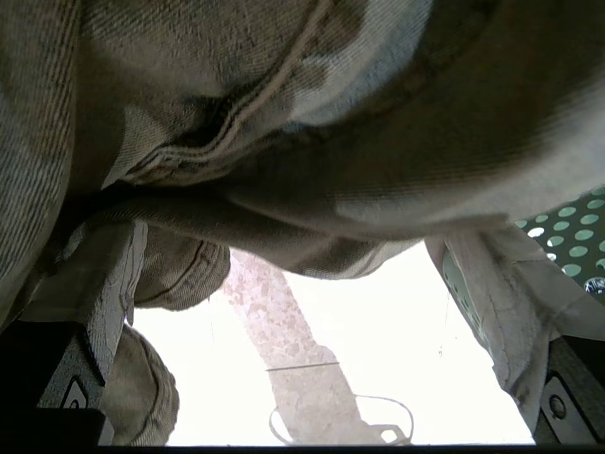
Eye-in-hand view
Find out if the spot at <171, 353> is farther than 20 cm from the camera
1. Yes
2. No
1. Yes
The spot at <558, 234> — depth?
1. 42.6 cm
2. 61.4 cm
1. 42.6 cm
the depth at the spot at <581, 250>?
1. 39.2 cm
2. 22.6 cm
1. 39.2 cm
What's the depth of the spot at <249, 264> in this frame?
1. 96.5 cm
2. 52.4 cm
2. 52.4 cm
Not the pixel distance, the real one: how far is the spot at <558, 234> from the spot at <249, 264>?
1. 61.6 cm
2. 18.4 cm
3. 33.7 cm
3. 33.7 cm
